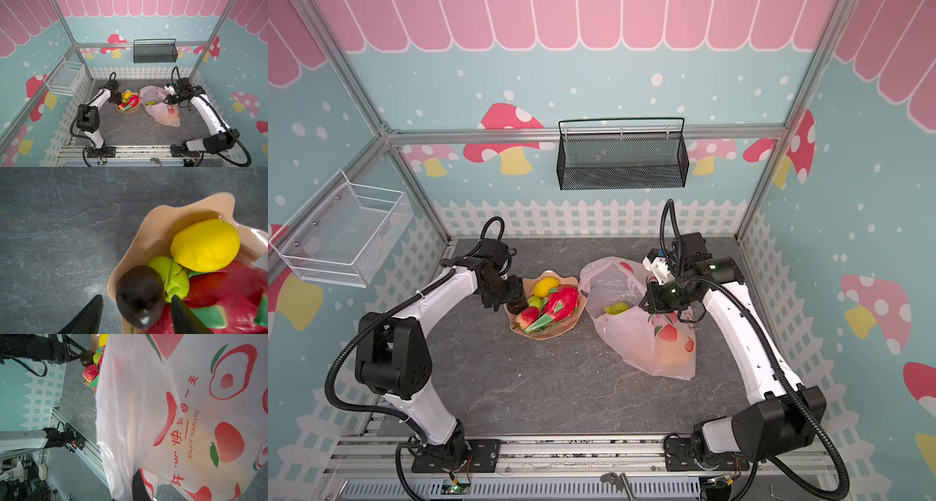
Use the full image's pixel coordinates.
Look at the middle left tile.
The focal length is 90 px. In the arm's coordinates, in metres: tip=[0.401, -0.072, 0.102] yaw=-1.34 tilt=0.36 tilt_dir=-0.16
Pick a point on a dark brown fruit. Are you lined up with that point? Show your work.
Dark brown fruit: pixel (139, 289)
Spot straight below the gripper: (134, 299)
Gap right in the picture ≈ 0.006 m
Gap up in the picture ≈ 0.008 m
Picture right, in the arm's axes = (cos(yaw), sin(yaw)) = (cos(-1.34), sin(-1.34)) = (0.229, -0.973)
Picture up, in the arm's axes = (-sin(yaw), cos(yaw)) = (0.973, 0.229)
Move = gap right × picture right + gap up × picture up = 0.006 × (0.229, -0.973) + 0.008 × (0.973, 0.229) = (0.009, -0.004) m
New position = tip + move = (0.401, -0.072) + (0.009, -0.004) = (0.410, -0.076) m
Distance to move = √(0.009² + (-0.004)²) = 0.010 m
Lined up (within 0.02 m)? 0.010 < 0.02, so yes
